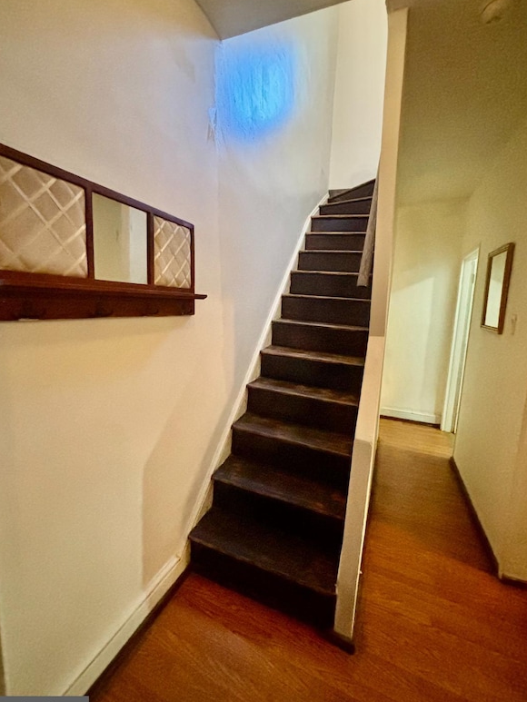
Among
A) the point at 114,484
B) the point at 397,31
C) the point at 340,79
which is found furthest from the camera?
the point at 340,79

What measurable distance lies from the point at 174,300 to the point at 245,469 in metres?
1.05

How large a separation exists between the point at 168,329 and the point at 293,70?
8.07ft

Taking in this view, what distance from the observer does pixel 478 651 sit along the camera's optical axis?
50.3 inches

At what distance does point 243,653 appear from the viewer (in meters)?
1.21

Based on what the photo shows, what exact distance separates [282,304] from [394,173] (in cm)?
120

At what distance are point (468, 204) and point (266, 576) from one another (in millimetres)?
3672

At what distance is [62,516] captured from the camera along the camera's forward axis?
890mm

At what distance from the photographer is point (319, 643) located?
1269mm

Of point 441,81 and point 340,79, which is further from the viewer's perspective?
point 340,79

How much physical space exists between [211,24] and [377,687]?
9.12 feet

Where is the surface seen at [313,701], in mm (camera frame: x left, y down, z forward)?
(-175, 1239, 1078)

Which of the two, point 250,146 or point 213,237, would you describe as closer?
point 213,237

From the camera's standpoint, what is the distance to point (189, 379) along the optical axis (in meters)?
1.42

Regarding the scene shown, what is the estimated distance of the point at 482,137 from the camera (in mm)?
2039

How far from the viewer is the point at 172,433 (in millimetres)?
1346

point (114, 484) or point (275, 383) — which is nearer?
point (114, 484)

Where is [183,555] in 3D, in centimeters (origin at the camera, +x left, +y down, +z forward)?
(40, 101, 149)

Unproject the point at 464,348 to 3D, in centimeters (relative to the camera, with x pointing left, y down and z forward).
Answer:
(-201, -3, 311)

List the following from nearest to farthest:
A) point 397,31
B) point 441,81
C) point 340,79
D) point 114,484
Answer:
point 114,484, point 397,31, point 441,81, point 340,79

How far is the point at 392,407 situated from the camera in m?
3.77

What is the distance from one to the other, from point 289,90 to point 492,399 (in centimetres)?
266

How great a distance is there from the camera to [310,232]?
9.70 feet
